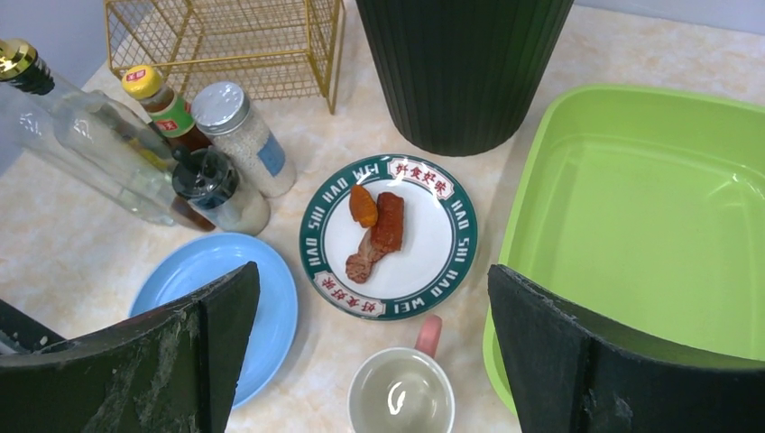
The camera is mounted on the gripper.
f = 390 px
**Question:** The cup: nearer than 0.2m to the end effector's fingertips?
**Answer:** no

